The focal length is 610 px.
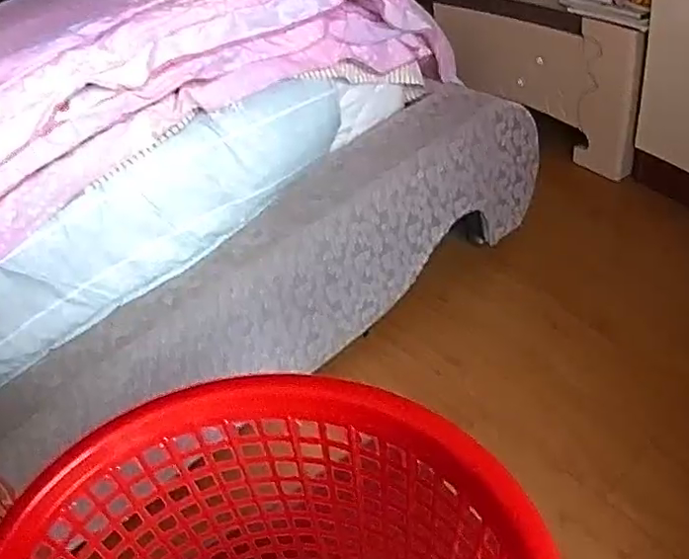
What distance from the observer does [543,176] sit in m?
1.391

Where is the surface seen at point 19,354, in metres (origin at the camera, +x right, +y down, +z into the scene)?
(-0.423, 0.076, 0.712)

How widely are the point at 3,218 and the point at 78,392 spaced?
9.33 inches

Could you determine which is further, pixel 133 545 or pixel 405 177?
pixel 405 177

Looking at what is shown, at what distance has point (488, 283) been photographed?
3.614 ft

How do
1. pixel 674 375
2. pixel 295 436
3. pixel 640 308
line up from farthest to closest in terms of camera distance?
pixel 640 308 > pixel 674 375 > pixel 295 436

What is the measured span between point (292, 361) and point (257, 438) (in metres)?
0.690

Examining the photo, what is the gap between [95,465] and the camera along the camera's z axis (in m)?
0.214

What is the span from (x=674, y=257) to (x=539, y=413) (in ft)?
1.743

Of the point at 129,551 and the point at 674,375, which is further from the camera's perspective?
the point at 674,375

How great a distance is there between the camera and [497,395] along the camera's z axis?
2.953ft

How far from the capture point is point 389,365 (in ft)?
3.204

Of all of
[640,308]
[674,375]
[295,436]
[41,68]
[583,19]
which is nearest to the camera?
[295,436]

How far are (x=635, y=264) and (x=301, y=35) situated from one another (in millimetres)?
752

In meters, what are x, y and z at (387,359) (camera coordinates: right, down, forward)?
(0.071, 0.131, 0.985)

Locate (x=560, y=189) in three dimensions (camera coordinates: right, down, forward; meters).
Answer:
(0.492, -0.227, 1.346)

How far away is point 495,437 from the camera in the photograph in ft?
2.762

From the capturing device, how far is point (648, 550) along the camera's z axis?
0.658m

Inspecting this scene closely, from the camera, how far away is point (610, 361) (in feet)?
3.035

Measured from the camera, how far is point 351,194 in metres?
0.885

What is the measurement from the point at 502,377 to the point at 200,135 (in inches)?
22.65

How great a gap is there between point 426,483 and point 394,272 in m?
0.794

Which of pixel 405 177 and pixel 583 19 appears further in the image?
pixel 583 19
